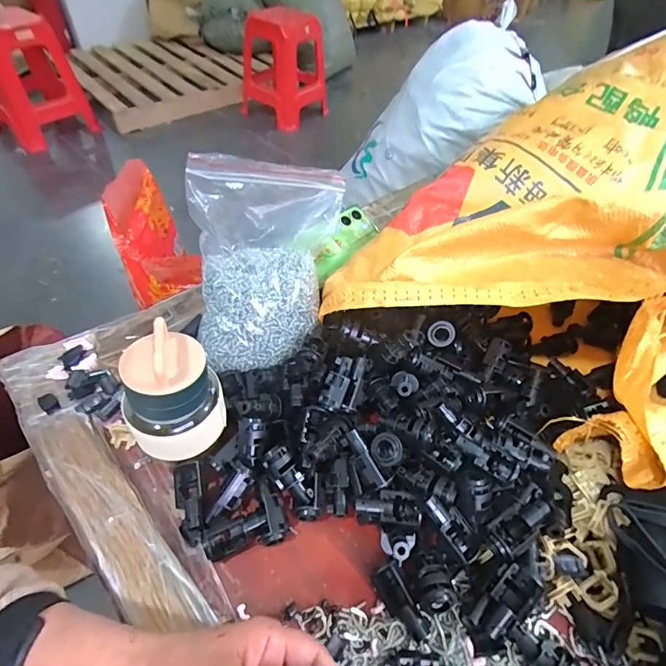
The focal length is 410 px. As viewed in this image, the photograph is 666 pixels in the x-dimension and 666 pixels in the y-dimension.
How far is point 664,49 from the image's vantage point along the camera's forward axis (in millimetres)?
563

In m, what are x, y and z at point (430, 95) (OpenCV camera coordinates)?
(0.210, -0.514, 0.885)

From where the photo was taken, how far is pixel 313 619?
0.303 m

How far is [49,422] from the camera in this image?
367 mm

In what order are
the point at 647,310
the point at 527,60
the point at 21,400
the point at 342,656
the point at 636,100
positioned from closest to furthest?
1. the point at 342,656
2. the point at 647,310
3. the point at 21,400
4. the point at 636,100
5. the point at 527,60

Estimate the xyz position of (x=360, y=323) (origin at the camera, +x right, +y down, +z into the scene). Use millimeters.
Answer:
(27, -9, 400)

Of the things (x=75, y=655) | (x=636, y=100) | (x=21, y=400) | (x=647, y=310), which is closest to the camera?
(x=75, y=655)

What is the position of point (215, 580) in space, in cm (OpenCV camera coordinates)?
(-9.0, 19.0, 31.4)

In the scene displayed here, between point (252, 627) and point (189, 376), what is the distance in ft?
0.537

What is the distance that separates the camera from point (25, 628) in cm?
23.0

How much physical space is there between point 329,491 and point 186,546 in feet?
0.399

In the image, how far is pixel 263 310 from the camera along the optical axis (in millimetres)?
379

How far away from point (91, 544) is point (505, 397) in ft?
1.234

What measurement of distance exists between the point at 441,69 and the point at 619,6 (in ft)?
4.254

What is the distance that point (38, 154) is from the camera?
2.130m

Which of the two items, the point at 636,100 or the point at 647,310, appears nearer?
the point at 647,310

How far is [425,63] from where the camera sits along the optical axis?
0.931 metres

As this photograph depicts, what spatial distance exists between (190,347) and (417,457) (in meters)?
0.215

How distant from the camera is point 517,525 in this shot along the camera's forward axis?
0.316 m

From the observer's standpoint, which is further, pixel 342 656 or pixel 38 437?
pixel 38 437

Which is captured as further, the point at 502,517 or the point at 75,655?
the point at 502,517

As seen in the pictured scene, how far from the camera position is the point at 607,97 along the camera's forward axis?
545mm

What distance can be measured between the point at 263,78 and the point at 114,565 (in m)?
2.464
